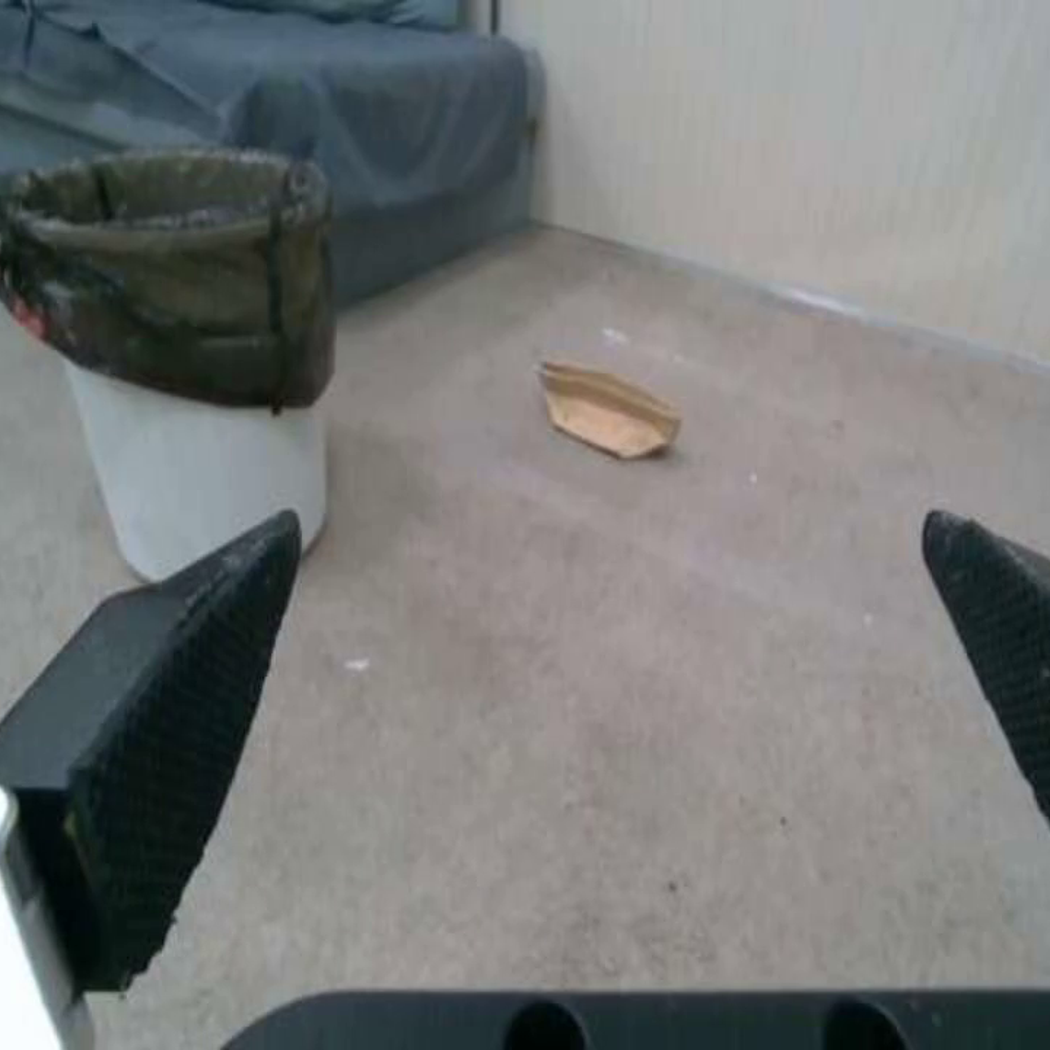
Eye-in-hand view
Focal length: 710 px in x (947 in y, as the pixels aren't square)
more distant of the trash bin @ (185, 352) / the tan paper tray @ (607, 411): tan paper tray
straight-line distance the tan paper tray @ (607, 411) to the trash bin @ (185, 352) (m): 0.533
